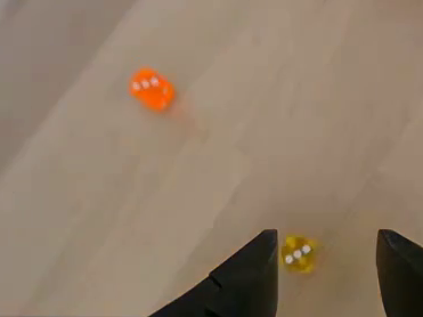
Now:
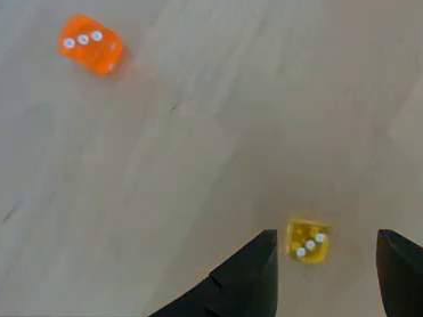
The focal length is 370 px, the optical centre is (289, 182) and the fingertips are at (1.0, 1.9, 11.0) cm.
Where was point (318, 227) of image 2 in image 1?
[310, 243]
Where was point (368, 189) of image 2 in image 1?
[355, 214]
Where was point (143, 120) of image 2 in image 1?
[178, 146]
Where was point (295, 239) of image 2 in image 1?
[285, 250]
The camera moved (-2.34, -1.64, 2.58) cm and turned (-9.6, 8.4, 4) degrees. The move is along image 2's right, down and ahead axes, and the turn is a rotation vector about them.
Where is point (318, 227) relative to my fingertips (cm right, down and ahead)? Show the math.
Same point in image 1: (310, 243)
Lens distortion: small
Without the rotation = (310, 243) rotated by (9.6, -8.4, -4) degrees = (258, 181)
Parallax in x = 258 - 318 = -60 px
Pixels from centre = 258 - 289 = -31 px
Depth = (focal length * move right - pixels from centre * move ahead) / parallax = (370 * (-2.34) - (-31) * 2.58) / (-60) = (-865.8 - (-79.98)) / (-60) = -785.82 / (-60) = 13.1 cm
Right of the camera = (x - centre x) * depth / focal length = (318 - 289) * 13.1 / 370 = 1.0 cm
Down from the camera = (y - centre y) * depth / focal length = (227 - 182) * 13.1 / 370 = 1.6 cm
From the fingertips = (right, down, depth) - fingertips = (1.0, 1.6, 13.1) - (1.0, 1.9, 11.0) = (0.0, -0.3, 2.1) cm
If I closed now, would that point be between the fingertips? no
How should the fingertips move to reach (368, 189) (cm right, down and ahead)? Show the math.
Same point in image 1: (355, 214)
Lens distortion: small
Without the rotation = (355, 214) rotated by (9.6, -8.4, -4) degrees = (300, 149)
Parallax in x = 300 - 368 = -68 px
Pixels from centre = 300 - 289 = 11 px
Depth = (focal length * move right - pixels from centre * move ahead) / parallax = (370 * (-2.34) - 11 * 2.58) / (-68) = (-865.8 - 28.38) / (-68) = -894.18 / (-68) = 13.1 cm
Right of the camera = (x - centre x) * depth / focal length = (368 - 289) * 13.1 / 370 = 2.8 cm
Down from the camera = (y - centre y) * depth / focal length = (189 - 182) * 13.1 / 370 = 0.2 cm
From the fingertips = (right, down, depth) - fingertips = (2.8, 0.2, 13.1) - (1.0, 1.9, 11.0) = (1.8, -1.7, 2.1) cm
If I closed now, would that point be between the fingertips? no
